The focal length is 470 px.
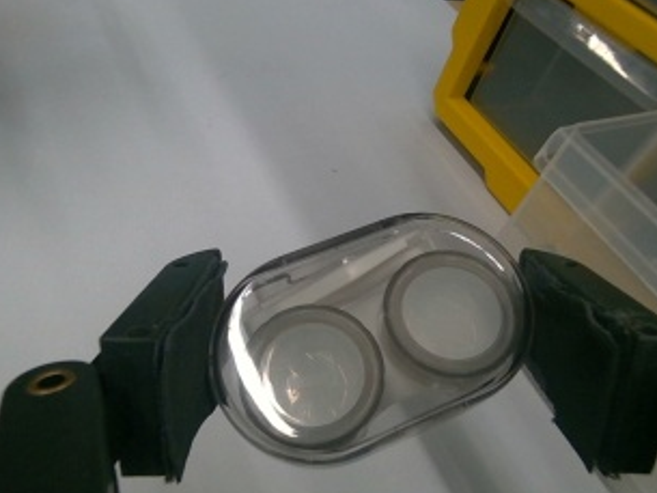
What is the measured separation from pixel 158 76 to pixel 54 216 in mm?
128

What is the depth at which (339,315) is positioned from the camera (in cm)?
7.5

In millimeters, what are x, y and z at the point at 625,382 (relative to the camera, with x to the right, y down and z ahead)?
(41, 19, 64)

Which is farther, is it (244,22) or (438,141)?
(244,22)

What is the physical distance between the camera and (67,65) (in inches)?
10.99

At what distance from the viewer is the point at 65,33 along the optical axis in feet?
0.981

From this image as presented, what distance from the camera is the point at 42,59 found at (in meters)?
0.278

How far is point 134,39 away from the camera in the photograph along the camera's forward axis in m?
0.314

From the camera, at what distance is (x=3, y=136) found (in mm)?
232

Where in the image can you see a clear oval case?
[371,339]

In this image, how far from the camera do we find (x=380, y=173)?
285mm

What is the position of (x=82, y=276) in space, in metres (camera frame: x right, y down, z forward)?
(-0.102, 0.013, 0.195)

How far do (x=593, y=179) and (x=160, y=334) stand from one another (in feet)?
0.480

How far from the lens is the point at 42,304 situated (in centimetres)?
18.2

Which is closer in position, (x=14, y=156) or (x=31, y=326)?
(x=31, y=326)

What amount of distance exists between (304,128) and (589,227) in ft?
0.604

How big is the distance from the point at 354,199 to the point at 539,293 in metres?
0.183

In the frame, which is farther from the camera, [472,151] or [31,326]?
[472,151]
